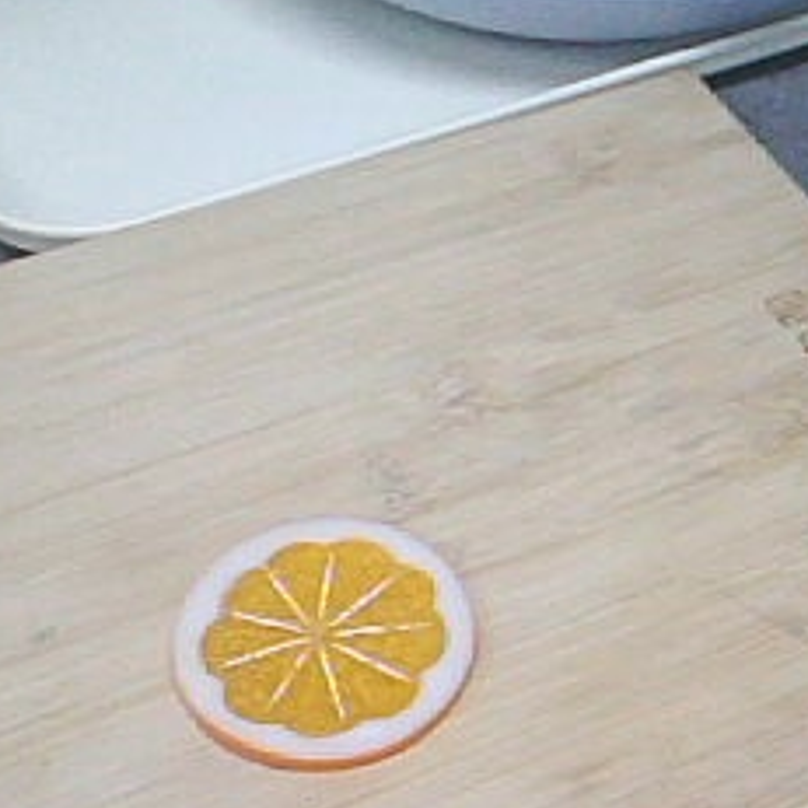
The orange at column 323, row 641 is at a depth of 32.7 centimeters.
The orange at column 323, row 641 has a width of 5.6 centimeters.
